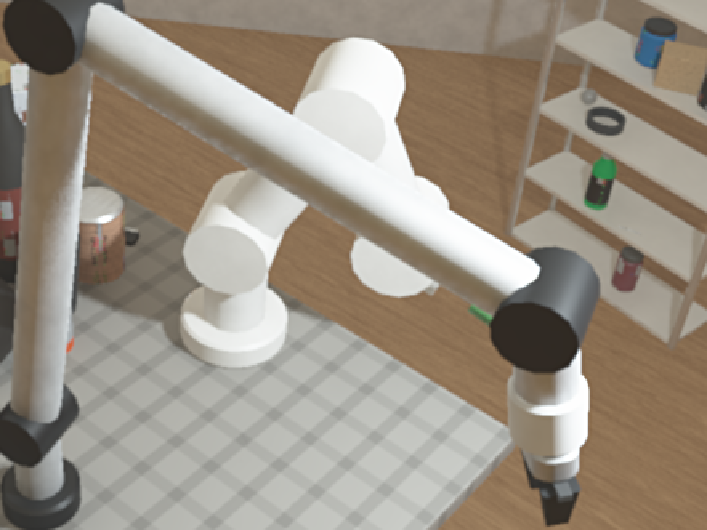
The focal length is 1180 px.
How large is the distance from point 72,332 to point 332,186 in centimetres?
68.9

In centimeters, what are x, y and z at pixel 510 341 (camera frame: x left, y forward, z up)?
(-10.8, 82.7, -5.3)

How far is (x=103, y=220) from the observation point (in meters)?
1.450

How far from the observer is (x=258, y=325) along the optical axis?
1437mm

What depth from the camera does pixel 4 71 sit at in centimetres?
133.3

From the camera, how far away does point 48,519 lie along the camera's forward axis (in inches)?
47.30

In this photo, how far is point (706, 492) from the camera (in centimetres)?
253.7

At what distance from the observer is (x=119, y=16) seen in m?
0.840

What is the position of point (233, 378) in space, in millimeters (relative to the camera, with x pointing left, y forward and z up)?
(144, 1413, -136)

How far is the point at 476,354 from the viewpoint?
9.147 feet

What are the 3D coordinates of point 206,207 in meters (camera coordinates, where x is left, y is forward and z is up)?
(0.170, 1.355, 0.067)

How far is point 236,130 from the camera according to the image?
32.54 inches

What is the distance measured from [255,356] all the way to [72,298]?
0.794 feet

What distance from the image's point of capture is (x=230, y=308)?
1.398m
